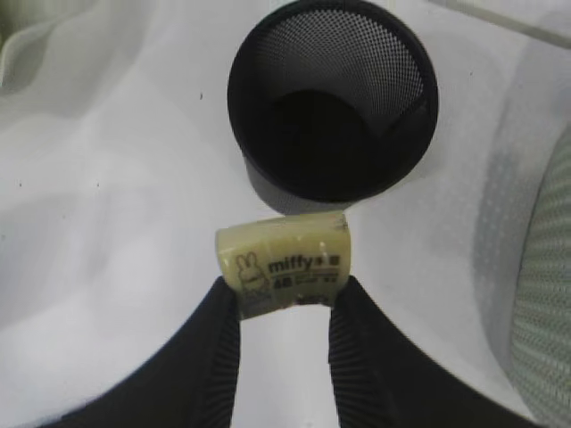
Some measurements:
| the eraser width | 2.2 cm |
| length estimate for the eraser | 3.1 cm |
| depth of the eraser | 10.3 cm |
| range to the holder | 27.0 cm |
